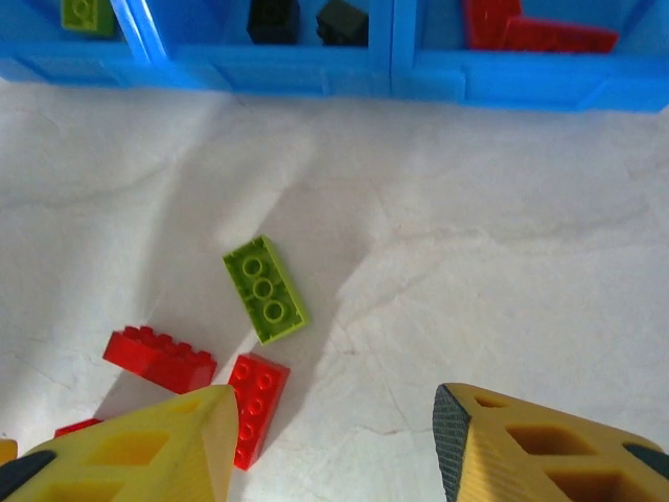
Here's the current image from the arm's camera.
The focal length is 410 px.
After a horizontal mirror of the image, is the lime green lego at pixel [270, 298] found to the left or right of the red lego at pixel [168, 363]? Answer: left
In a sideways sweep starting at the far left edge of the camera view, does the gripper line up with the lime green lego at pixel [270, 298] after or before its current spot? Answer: before
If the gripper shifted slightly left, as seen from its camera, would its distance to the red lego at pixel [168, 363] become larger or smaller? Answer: smaller
